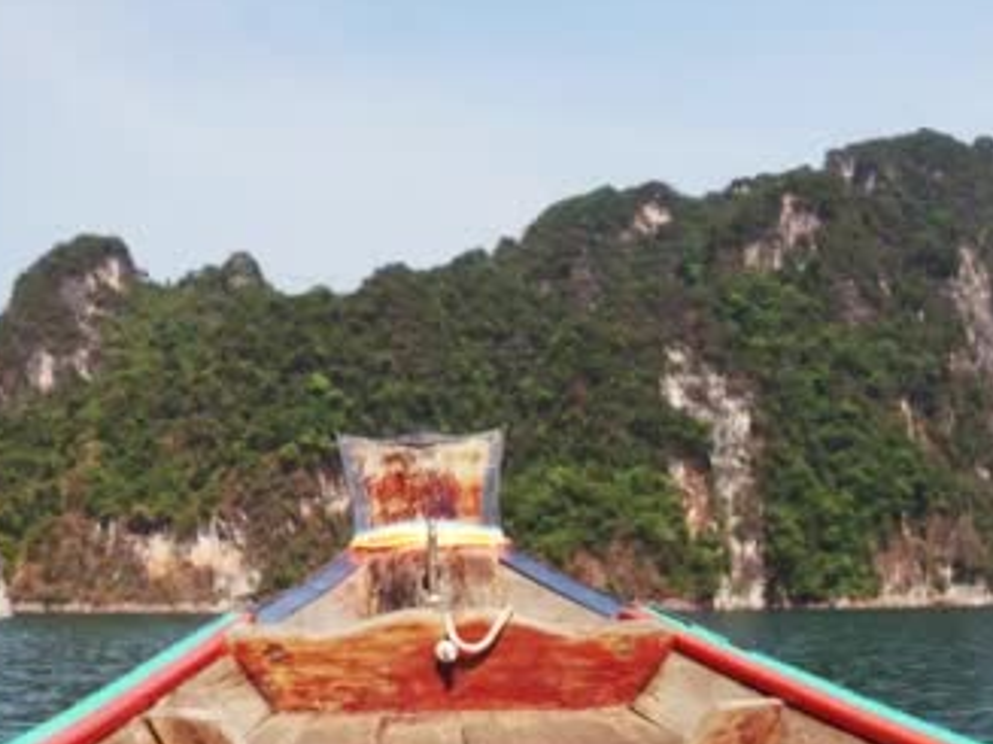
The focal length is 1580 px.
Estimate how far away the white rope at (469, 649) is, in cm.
633.2
